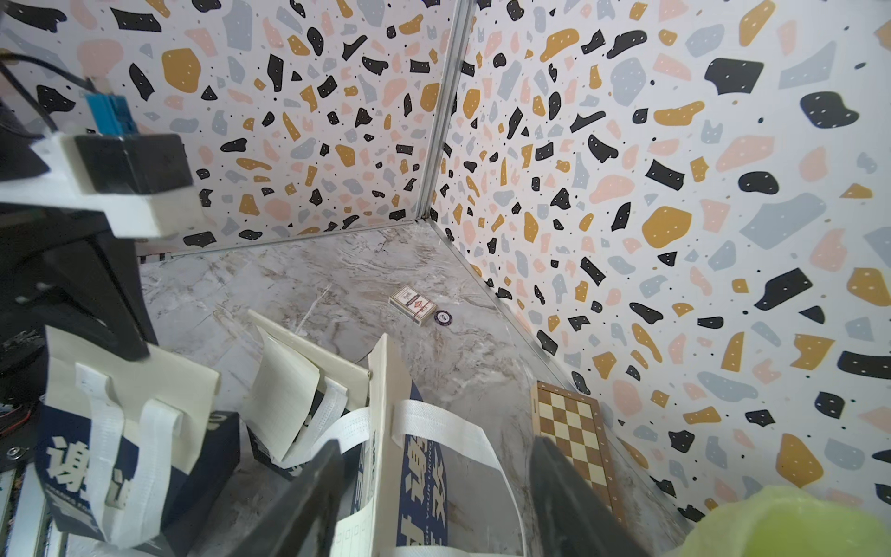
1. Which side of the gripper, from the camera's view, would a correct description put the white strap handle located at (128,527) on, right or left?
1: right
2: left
2
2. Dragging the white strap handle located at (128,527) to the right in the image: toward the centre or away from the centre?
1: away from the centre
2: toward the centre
2
